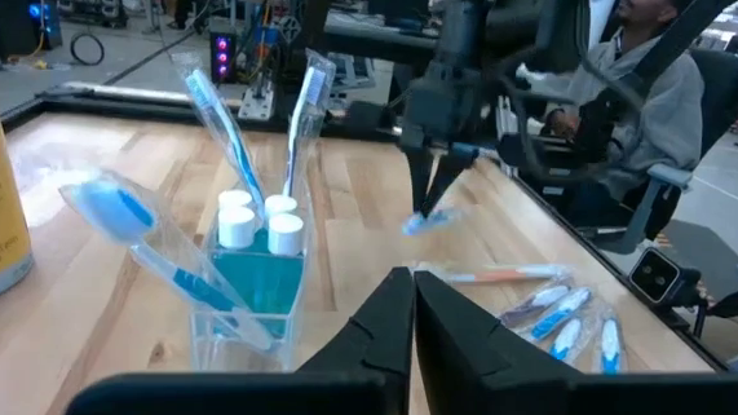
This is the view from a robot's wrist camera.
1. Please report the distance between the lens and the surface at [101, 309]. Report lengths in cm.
~32 cm
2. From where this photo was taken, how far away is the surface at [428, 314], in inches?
~3 in
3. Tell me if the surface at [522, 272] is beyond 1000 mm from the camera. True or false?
false
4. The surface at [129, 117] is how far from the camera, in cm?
~68 cm
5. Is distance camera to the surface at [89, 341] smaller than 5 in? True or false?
false
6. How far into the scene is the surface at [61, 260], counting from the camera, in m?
~0.36 m
